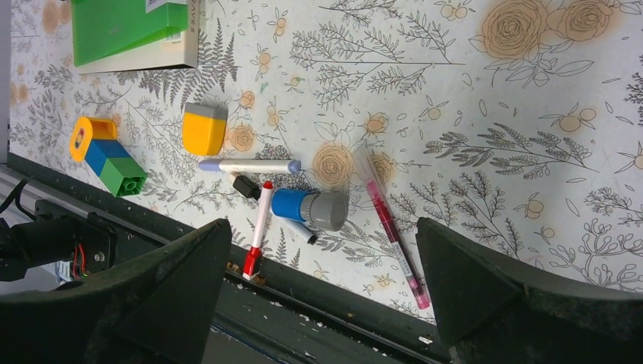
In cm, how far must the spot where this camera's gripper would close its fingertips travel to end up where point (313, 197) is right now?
13.5

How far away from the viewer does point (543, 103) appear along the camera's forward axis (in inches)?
8.87

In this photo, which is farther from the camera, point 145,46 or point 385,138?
point 145,46

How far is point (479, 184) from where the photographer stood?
0.247m

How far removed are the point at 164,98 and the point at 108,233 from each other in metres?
0.209

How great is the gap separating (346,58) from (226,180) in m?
0.178

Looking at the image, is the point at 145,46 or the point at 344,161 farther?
the point at 145,46

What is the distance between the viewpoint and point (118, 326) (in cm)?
7.1

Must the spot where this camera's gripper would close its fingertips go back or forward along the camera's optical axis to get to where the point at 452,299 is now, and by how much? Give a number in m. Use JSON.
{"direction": "back", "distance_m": 0.040}

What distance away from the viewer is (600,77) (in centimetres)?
21.1

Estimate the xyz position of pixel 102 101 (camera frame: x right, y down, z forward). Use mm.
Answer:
(-302, -114, 442)

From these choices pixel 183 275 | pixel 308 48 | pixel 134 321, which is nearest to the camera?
pixel 134 321

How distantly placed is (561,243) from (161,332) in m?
0.252

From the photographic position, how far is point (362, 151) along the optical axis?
0.912ft

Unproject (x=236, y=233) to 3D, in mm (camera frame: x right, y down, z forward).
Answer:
(-95, 51, 355)

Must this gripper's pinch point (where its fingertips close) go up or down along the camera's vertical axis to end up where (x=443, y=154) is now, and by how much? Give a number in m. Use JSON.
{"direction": "up", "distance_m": 0.043}

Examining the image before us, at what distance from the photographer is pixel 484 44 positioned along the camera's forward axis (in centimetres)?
23.8

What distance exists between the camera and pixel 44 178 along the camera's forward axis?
1.748ft

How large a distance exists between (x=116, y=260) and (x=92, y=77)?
0.255 metres

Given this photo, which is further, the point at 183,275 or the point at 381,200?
the point at 381,200

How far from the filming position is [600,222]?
0.710 feet

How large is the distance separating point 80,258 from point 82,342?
525 millimetres

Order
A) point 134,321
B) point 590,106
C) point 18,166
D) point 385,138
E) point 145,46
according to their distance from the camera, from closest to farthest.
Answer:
point 134,321 < point 590,106 < point 385,138 < point 145,46 < point 18,166

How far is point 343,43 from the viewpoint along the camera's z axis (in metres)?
0.286

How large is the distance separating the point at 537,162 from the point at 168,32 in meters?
0.361

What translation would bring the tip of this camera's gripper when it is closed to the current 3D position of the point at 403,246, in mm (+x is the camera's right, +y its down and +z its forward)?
(66, 33, 124)

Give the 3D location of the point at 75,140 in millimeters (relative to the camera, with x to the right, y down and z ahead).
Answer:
(-324, -59, 422)
